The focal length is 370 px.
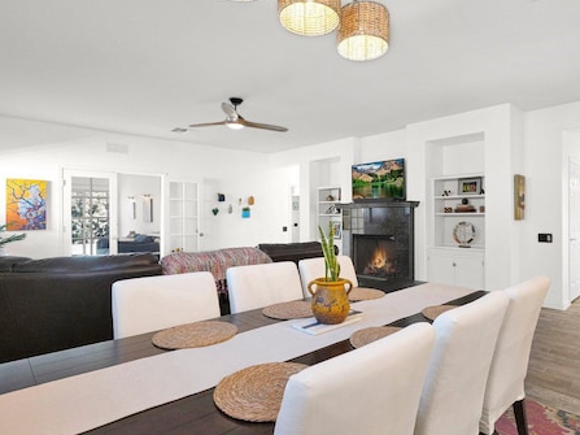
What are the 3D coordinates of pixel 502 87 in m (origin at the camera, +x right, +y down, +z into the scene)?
(2.29, -1.39, 3.75)

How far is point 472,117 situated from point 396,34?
8.02 feet

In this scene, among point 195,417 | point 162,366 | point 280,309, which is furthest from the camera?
point 280,309

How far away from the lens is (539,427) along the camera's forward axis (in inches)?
77.2

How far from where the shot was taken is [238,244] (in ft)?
25.6

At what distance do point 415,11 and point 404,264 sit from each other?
3.66 m

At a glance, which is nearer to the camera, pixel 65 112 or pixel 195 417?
pixel 195 417

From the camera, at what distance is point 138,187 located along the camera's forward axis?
8.53 meters

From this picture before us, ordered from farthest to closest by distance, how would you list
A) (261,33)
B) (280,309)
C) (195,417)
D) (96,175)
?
(96,175)
(261,33)
(280,309)
(195,417)

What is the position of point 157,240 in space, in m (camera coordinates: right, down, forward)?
(-2.68, 0.48, 7.86)

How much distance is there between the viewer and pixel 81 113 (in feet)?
17.4

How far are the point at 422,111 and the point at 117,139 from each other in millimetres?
4922

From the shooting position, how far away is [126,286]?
175 cm

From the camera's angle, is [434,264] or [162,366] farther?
[434,264]

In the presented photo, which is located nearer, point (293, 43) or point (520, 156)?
point (293, 43)

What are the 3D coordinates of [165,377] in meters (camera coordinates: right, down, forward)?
(-0.37, 0.48, 1.14)

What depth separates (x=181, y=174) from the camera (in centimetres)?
710

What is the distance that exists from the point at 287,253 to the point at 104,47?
93.6 inches

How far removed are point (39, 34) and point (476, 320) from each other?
3605mm

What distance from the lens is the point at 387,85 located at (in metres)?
3.83

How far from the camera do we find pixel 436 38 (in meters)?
2.78

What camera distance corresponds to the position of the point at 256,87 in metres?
4.06

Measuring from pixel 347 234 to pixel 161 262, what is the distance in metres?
3.79
